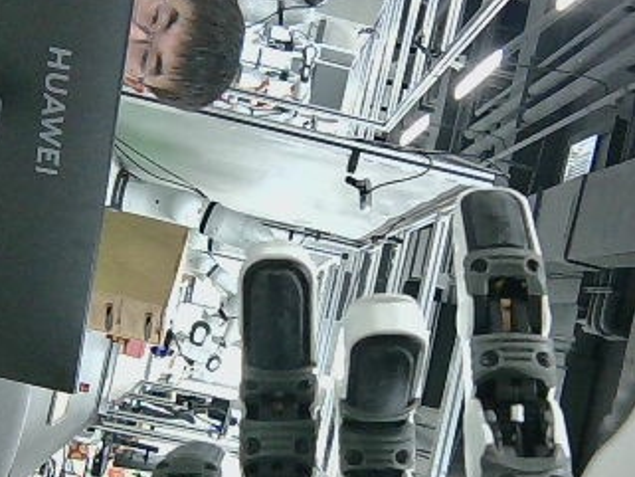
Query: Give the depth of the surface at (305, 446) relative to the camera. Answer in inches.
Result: about 8.0 in
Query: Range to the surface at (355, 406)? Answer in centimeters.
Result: about 22.2 cm
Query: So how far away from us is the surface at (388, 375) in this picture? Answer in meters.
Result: about 0.217 m
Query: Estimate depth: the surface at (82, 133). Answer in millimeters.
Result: about 775 mm
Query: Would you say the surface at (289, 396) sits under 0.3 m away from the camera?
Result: yes
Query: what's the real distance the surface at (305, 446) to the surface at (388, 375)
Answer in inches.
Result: about 1.1 in
